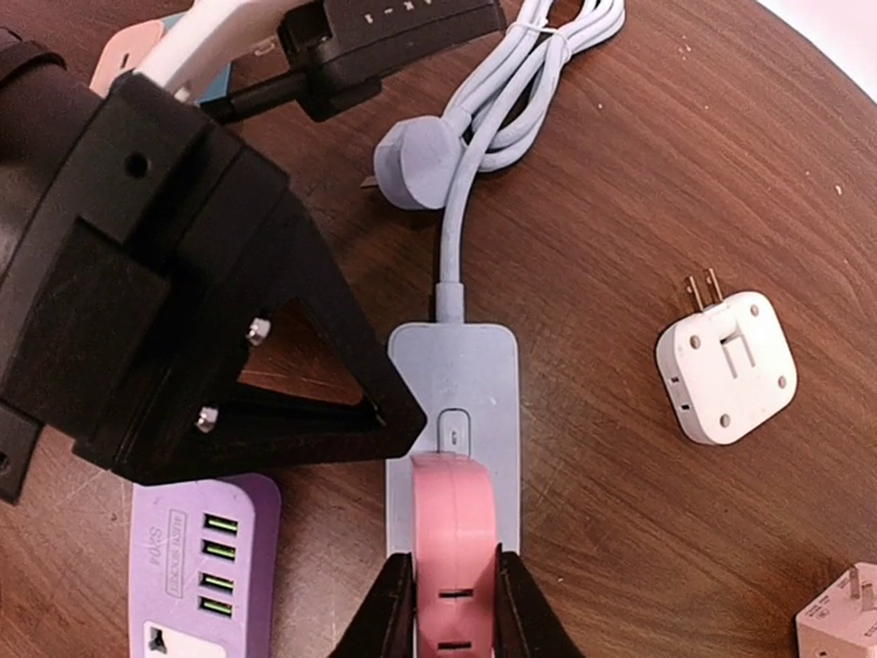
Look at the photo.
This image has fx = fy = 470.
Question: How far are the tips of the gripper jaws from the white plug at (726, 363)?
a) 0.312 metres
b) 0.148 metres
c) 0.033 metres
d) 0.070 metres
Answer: b

